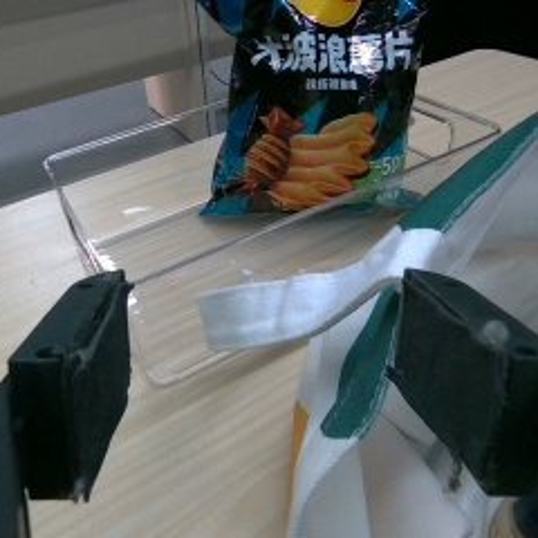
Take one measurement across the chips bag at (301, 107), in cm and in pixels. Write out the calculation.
True size ~ 11.5 cm
Opposite edges: (229, 107), (409, 107)
Apparent size = 409 - 229 = 180 px
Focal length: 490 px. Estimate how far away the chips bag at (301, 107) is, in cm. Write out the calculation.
Depth = focal length * true size / apparent size = 490 * 11.5 / 180 = 31.3 cm
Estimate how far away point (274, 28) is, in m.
0.291
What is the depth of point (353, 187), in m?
0.335
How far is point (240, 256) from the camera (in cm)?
35.3
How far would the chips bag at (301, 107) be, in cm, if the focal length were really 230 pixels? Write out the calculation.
Depth = focal length * true size / apparent size = 230 * 11.5 / 180 = 14.7 cm
